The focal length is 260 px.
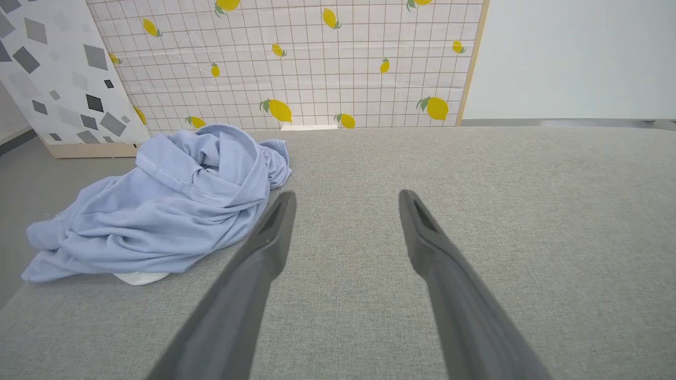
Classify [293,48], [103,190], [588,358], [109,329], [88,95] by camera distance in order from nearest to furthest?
[588,358] < [109,329] < [103,190] < [293,48] < [88,95]

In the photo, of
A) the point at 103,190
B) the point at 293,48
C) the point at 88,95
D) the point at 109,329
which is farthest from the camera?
the point at 88,95

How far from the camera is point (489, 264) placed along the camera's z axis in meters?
0.23

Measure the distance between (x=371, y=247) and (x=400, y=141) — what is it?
22.9cm

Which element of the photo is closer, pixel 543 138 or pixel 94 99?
pixel 543 138

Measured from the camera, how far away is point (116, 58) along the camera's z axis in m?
0.86

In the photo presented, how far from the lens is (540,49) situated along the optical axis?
3.155 ft

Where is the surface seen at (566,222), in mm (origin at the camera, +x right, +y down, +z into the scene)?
(247, 48, 268)

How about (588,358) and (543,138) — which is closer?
(588,358)

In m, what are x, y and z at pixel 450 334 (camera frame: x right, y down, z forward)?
(0.027, 0.038, 0.061)

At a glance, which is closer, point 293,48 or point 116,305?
point 116,305

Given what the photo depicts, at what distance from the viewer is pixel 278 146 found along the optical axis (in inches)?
14.37

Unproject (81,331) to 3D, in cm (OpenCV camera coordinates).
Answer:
(-22.0, 13.1, 20.4)

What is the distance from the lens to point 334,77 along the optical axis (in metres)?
0.89

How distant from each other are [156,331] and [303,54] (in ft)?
2.77

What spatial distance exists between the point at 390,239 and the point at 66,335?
301 mm

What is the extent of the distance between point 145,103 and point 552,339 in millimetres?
1261

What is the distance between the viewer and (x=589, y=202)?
29.0cm

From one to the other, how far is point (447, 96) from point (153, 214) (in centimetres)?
94.8

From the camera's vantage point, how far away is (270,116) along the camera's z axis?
0.98m

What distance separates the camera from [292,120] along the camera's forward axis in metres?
0.99

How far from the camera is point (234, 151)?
29.8 centimetres

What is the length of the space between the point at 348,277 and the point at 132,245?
196 mm
